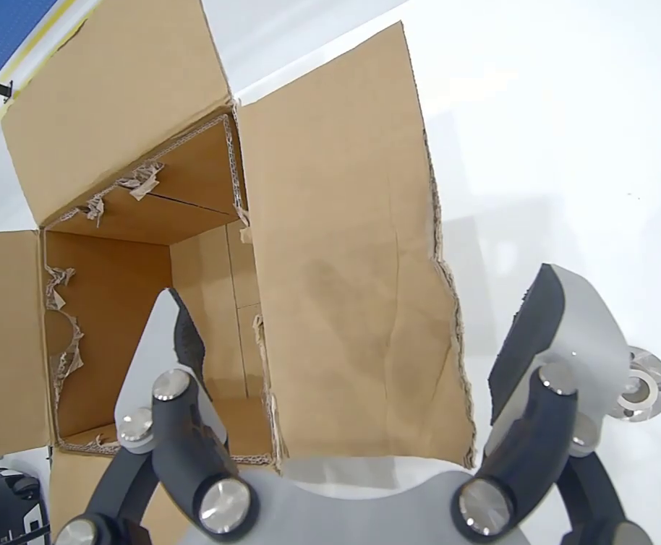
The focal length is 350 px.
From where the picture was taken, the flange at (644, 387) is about 0.227 m away.
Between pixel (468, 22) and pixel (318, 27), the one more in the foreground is pixel (468, 22).
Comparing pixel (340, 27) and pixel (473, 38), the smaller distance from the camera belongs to pixel (473, 38).
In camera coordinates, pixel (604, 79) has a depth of 0.253 m.
